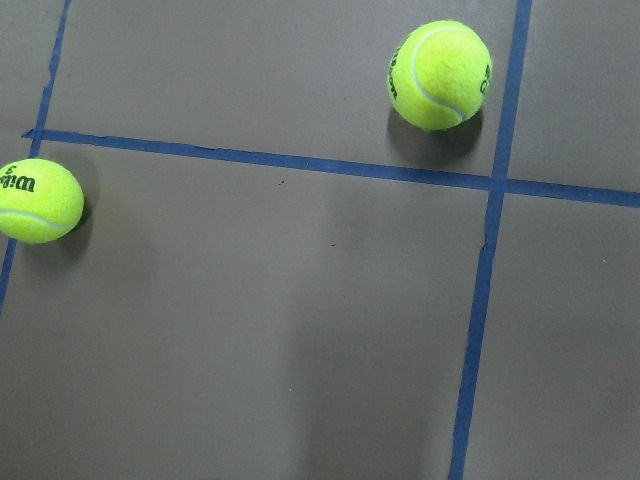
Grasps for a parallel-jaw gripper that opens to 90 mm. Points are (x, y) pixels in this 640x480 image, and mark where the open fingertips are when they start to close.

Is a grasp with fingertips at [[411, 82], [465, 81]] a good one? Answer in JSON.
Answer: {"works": false, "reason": "too_narrow"}

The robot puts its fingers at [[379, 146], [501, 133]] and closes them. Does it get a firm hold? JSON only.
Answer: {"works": false, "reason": "slips"}

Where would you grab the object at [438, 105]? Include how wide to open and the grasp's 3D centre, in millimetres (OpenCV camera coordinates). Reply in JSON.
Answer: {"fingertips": [[373, 84], [506, 80]], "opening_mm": 86, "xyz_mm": [78, -104, 307]}

